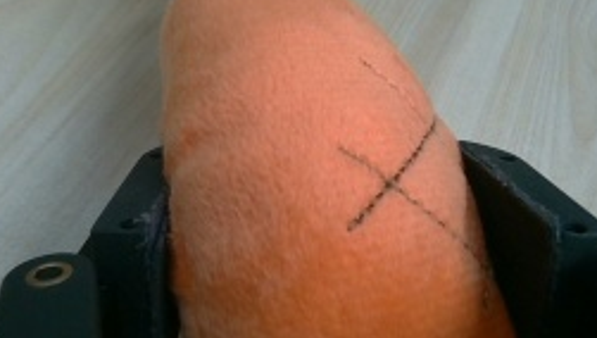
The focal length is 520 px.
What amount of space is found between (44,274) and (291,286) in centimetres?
3.2

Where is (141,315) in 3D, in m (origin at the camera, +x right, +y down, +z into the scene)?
(-0.022, 0.020, 0.072)

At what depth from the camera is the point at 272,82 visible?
0.079 metres

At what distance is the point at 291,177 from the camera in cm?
7.2

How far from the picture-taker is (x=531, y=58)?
0.652ft

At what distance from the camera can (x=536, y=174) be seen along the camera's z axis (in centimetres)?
8.6

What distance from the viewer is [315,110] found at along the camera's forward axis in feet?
0.249

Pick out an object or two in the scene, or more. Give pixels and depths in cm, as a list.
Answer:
- orange plush toy (336, 255): 6.9 cm

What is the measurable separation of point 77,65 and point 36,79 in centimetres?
1.2

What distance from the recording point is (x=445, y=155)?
0.283 ft

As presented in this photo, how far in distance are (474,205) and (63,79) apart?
113 millimetres

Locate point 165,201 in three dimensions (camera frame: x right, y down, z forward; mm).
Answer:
(-21, 5, 81)

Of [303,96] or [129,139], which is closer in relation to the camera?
[303,96]

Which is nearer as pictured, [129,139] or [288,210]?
[288,210]

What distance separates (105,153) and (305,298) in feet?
0.286

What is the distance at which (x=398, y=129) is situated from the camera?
0.080 m

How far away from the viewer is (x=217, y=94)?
8.0 cm
